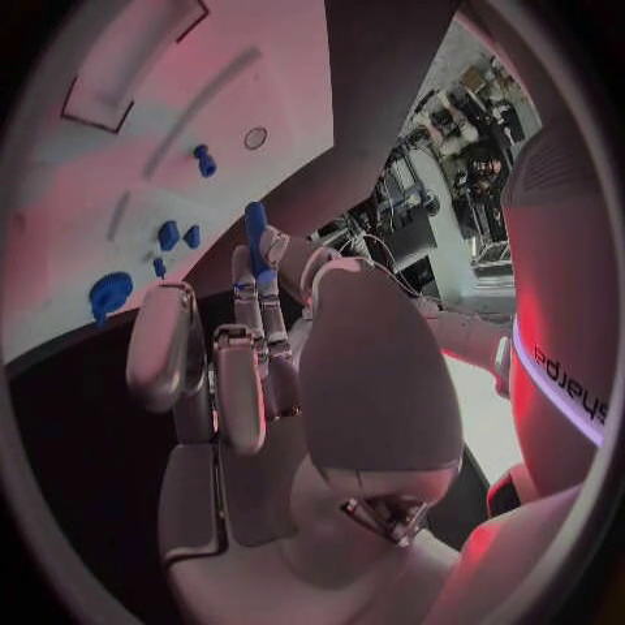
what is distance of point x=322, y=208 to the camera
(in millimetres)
The distance between the lens and point x=322, y=208 is 439 mm.
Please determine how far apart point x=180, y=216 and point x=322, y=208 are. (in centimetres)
The vector from point x=180, y=216 to point x=322, y=208 has a length of 36.7 cm.
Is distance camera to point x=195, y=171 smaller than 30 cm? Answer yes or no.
yes
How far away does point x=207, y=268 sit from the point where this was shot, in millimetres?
Relative to the camera, point x=207, y=268 sits at a depth of 338 mm.
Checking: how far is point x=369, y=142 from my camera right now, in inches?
In this image, the depth of point x=369, y=142 is roughly 9.4 in.
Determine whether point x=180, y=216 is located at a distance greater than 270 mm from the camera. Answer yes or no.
no
